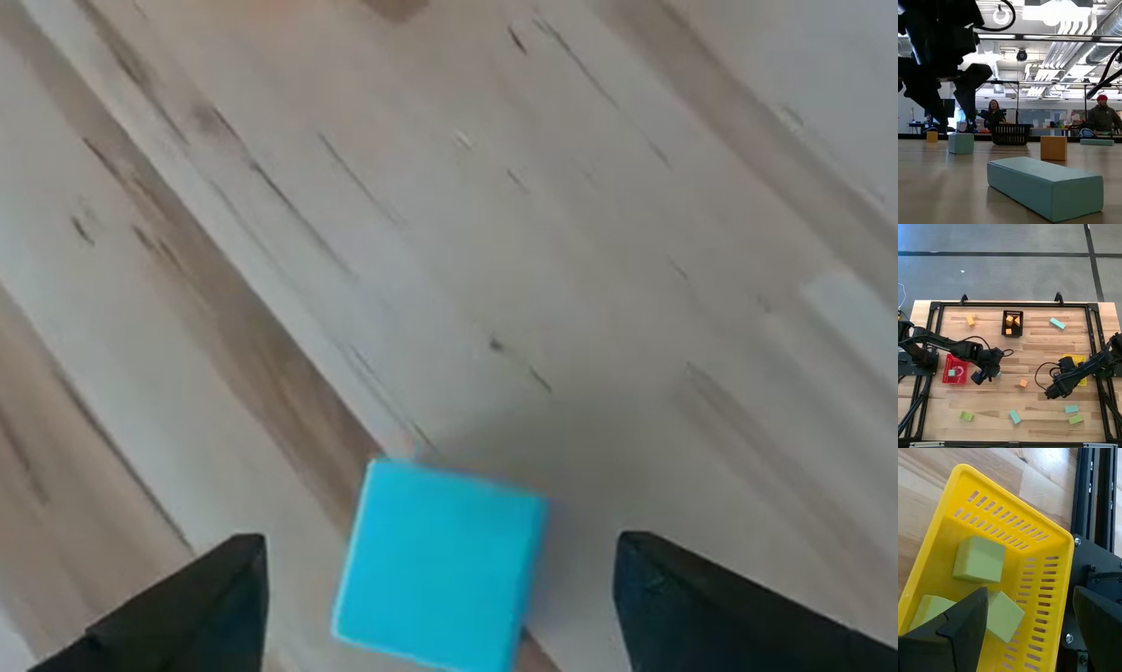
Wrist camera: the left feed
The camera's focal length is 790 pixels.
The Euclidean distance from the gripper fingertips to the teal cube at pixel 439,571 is 17 mm.
